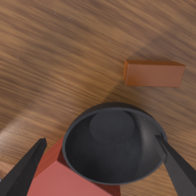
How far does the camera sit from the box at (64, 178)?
Its depth is about 0.168 m.
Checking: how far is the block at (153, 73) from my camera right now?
0.133 m or so.
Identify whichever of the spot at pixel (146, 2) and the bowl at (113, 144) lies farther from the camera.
The bowl at (113, 144), I'd say.
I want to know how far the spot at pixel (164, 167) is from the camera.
It's roughly 0.219 m from the lens.
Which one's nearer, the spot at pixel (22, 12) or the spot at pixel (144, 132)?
The closer one is the spot at pixel (22, 12).
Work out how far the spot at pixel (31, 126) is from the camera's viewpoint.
0.191 m, roughly.
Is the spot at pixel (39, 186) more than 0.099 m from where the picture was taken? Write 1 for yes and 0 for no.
1
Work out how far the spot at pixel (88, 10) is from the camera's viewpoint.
Somewhere near 0.129 m.
